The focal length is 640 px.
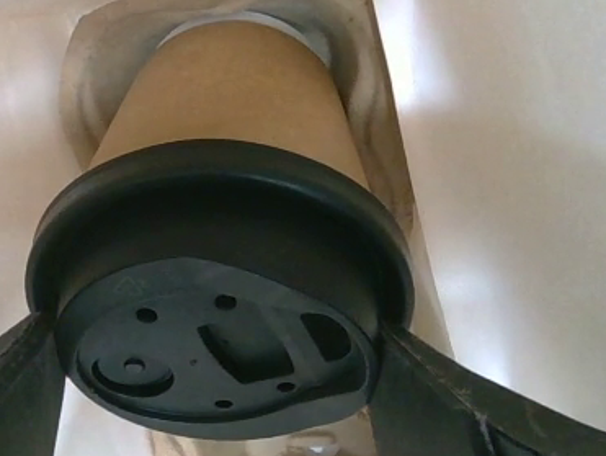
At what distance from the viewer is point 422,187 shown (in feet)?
0.715

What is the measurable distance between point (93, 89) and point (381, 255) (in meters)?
0.129

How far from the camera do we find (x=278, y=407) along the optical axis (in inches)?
5.55

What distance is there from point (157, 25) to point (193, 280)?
0.384 ft

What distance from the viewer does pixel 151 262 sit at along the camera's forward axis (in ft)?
0.381

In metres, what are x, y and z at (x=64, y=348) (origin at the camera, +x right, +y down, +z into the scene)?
(-0.050, 0.026, 0.130)

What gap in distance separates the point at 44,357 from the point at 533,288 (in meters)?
0.167

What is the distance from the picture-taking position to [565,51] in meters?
0.199

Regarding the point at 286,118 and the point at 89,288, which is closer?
the point at 89,288

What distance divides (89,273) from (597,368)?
0.621ft

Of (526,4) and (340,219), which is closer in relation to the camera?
(340,219)

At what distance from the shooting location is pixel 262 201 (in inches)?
4.97

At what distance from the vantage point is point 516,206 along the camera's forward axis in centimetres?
21.7

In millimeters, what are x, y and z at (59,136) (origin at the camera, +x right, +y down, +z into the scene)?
(-87, -33, 223)

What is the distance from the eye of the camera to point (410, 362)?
0.115m

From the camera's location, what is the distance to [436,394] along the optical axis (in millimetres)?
101

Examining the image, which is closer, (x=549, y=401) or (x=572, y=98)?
(x=572, y=98)
